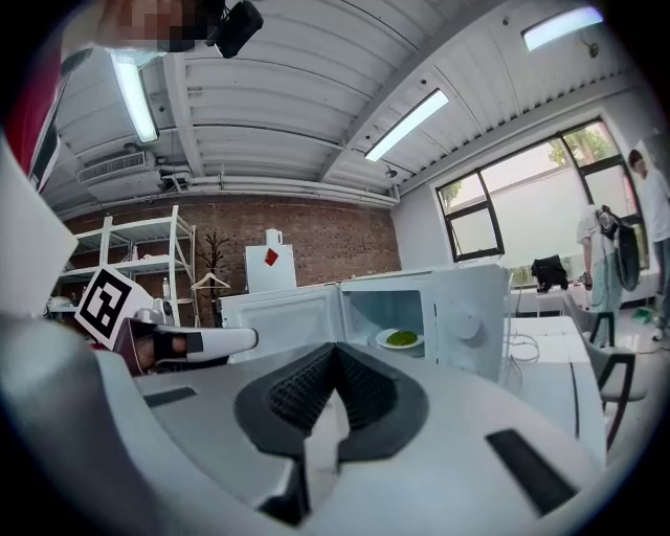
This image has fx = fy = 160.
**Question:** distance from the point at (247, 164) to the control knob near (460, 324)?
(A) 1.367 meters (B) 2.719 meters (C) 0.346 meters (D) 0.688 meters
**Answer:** B

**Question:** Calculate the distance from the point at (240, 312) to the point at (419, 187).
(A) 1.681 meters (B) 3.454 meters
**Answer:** B

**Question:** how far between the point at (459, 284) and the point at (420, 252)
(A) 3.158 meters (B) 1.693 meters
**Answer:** A

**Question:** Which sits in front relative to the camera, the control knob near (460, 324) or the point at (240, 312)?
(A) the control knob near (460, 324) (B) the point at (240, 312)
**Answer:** A

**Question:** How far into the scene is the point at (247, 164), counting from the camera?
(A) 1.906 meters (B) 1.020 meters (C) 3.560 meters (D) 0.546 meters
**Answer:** A

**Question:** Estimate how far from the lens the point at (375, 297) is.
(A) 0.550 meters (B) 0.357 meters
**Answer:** A

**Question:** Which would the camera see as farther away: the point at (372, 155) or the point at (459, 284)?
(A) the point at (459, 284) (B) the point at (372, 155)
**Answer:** B

